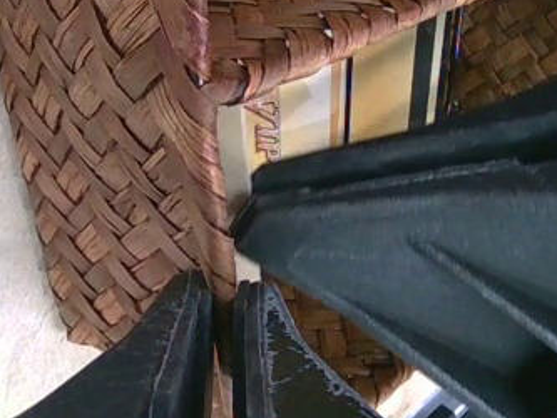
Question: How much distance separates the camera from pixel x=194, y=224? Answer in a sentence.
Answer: That's 5.2 inches.

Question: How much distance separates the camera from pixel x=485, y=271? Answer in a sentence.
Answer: That's 5.7 inches.

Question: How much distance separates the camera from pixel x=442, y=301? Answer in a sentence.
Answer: That's 5.9 inches.

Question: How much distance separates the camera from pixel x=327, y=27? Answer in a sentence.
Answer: That's 5.2 inches.

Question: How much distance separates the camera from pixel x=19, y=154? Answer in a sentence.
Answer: That's 6.9 inches.

